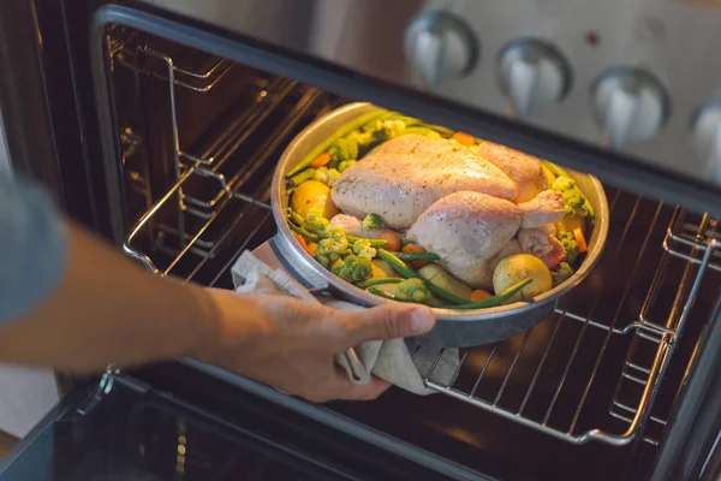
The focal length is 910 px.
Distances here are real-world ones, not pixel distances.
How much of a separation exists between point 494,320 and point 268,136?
1.60 ft

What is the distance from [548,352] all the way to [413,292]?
27 cm

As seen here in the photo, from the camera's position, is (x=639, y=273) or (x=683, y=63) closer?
(x=683, y=63)

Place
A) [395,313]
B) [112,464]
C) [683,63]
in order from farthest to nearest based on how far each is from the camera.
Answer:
1. [112,464]
2. [395,313]
3. [683,63]

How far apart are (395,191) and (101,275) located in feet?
1.60

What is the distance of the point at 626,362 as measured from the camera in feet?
3.41

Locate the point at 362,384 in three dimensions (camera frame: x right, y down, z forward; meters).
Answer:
(0.00, 0.16, 1.00)

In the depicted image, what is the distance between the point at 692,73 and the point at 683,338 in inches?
25.5

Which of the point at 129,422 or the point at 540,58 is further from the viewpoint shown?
the point at 129,422

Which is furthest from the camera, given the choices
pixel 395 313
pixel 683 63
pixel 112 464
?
pixel 112 464

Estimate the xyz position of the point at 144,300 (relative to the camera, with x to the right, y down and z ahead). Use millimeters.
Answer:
(-161, 44, 678)

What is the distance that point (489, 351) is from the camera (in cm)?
118

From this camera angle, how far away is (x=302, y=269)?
102 centimetres

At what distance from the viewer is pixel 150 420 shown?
3.90ft

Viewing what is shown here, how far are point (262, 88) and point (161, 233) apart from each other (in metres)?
0.25

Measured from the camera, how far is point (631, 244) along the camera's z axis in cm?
129

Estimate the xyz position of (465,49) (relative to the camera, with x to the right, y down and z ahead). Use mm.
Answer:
(81, -146, 698)

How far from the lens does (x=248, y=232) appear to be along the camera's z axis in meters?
1.30

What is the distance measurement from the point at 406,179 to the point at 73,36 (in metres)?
0.40

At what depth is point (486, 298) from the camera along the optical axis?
3.34 feet

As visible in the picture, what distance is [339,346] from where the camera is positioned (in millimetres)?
928

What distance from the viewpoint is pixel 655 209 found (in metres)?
1.28

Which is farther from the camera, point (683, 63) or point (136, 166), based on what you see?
point (136, 166)
